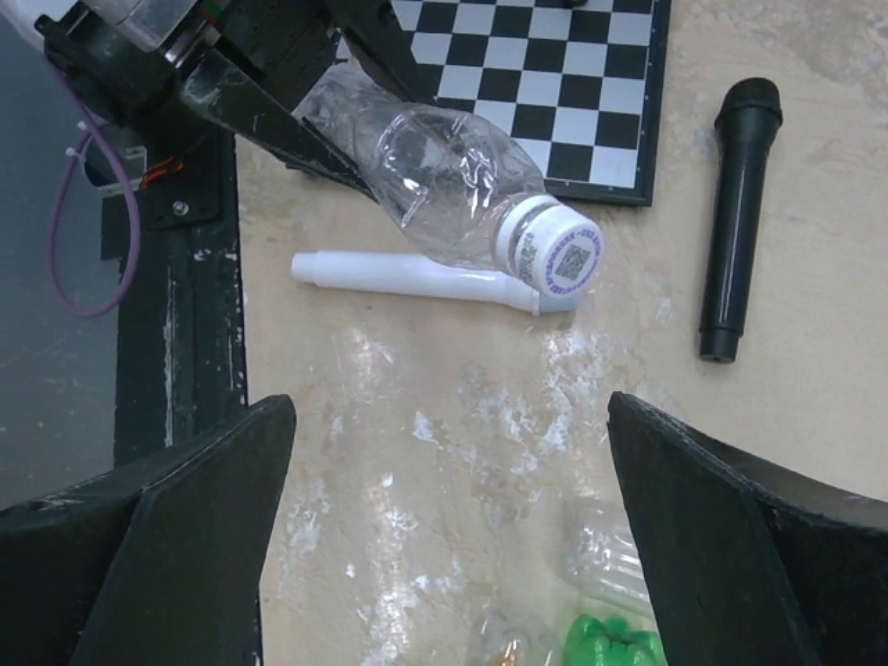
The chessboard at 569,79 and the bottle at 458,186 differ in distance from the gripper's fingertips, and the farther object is the chessboard.
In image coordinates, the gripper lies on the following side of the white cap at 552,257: left.
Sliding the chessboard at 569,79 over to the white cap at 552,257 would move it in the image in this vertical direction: down.
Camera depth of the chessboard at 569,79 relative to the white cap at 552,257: farther.
